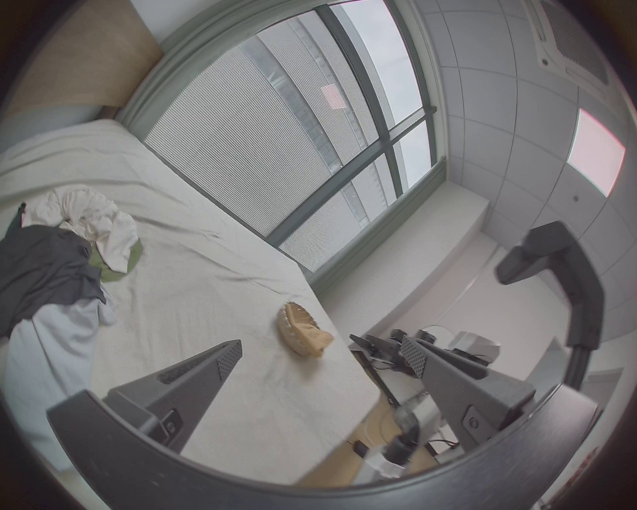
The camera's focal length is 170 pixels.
Determine whether the spot at [327, 120] is positioned farther from the camera than the spot at [282, 109]. Write 1 for yes and 0 for no. -> 1
How far is the spot at [312, 213] from the spot at [310, 284] in m? Tell me briefly. -> 0.87m or so.
How far from the camera would you say the spot at [312, 213] is in m? Tell me briefly. -> 1.58m from the camera.
Find the distance between the spot at [310, 284] and the camera. Answer in m. Tell me briefly. -> Its depth is about 2.03m.
Is the spot at [418, 206] nearer the camera than the spot at [327, 351], or is it the reverse? Tell me briefly. -> That's the spot at [327, 351].
Determine the distance from the spot at [441, 197] to the spot at [327, 120]. Answer in m. Tell me briefly. -> About 1.94m apart.
If I'm looking through this camera, how far away is the spot at [441, 197] in m? Tell me briefly. -> About 2.09m.
